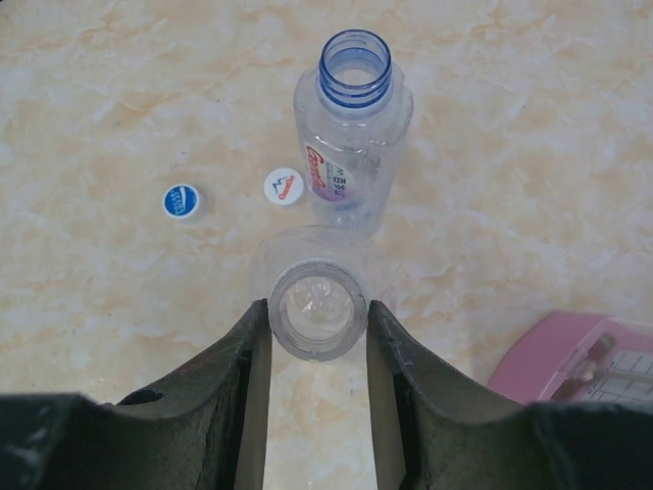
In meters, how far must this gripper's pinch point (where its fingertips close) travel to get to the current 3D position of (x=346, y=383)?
0.18

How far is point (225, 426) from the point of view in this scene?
0.242ft

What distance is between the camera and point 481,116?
36.8 centimetres

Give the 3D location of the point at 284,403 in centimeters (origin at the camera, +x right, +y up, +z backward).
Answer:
(-3.0, -11.2, -31.2)

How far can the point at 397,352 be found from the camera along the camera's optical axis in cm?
9.8

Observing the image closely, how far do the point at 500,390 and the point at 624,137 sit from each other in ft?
0.78

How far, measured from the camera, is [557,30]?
388 mm

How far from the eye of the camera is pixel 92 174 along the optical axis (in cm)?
36.2

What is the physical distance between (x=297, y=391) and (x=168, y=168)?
204mm

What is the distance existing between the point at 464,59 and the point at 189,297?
0.30 metres

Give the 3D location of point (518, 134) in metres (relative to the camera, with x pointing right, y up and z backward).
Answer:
(0.160, 0.092, -0.363)

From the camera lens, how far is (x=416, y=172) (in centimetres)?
35.6

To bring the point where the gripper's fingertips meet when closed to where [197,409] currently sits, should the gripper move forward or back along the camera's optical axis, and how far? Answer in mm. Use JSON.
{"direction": "back", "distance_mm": 86}

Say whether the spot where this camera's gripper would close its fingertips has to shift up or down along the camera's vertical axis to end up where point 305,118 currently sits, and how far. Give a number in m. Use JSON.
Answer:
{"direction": "up", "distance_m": 0.079}

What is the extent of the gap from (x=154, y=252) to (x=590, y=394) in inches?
12.08

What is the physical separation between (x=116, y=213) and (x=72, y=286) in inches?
2.53

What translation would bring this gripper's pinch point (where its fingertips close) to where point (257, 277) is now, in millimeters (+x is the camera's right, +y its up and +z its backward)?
(-51, -3, -188)

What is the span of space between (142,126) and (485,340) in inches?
12.76

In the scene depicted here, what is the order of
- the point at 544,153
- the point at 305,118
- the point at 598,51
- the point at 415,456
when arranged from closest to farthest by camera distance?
the point at 415,456 < the point at 305,118 < the point at 544,153 < the point at 598,51

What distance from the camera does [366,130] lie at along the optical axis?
19.4 cm

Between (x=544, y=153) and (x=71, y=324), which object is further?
(x=544, y=153)

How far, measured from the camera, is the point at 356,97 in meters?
0.18

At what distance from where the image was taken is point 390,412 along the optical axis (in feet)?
0.30

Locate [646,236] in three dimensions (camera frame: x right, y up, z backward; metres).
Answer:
(0.250, 0.007, -0.337)

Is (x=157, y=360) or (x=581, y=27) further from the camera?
(x=581, y=27)

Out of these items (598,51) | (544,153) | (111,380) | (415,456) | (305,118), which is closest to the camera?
(415,456)

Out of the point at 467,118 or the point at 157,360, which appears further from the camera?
the point at 467,118
